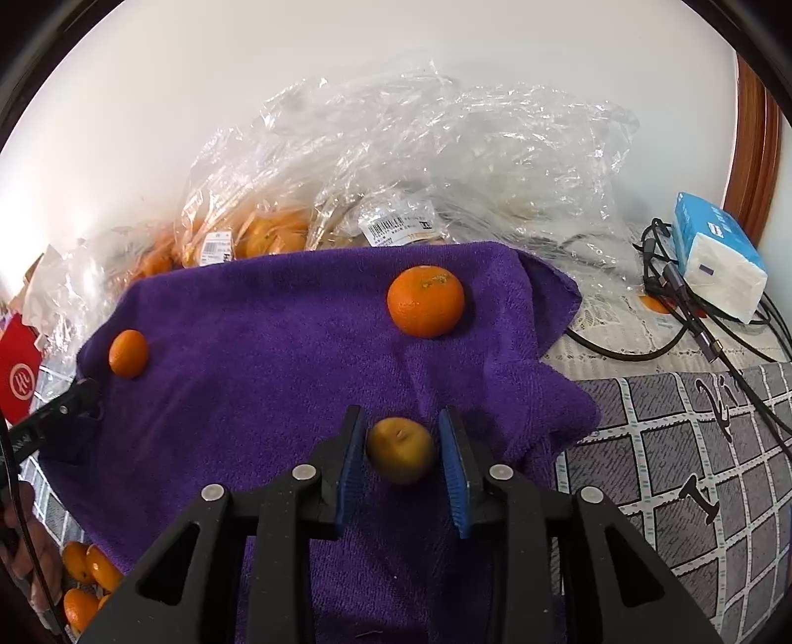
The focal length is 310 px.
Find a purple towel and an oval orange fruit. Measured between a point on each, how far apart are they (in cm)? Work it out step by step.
Purple towel: pixel (265, 347), depth ~ 17.6 cm
Oval orange fruit: pixel (424, 298), depth ~ 15.1 cm
Difference in the image plane ~ 9.9 cm
Depth difference = 17.6 - 15.1 = 2.5 cm
Distance = sqrt(difference in the image plane**2 + depth difference**2) = sqrt(9.9**2 + 2.5**2) = 10.2 cm
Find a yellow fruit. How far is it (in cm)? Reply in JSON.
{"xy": [400, 448], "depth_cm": 9.8}
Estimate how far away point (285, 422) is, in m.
0.140
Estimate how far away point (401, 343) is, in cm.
16.6
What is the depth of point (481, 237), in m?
0.202
